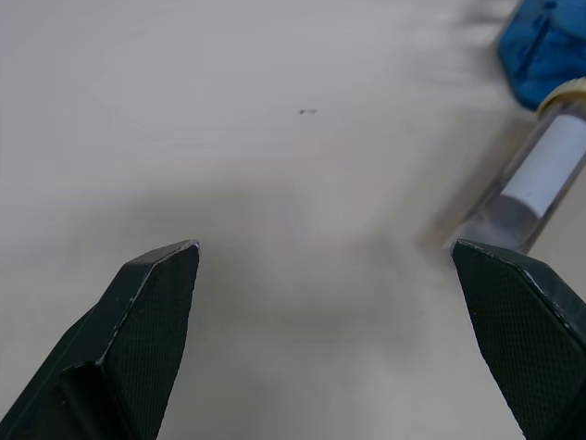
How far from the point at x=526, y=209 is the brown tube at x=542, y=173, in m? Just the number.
0.02
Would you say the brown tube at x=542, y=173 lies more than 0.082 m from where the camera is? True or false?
True.
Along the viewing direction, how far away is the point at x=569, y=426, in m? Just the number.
0.06
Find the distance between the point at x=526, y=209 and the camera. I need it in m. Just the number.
0.15
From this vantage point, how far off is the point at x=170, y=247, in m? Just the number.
0.09
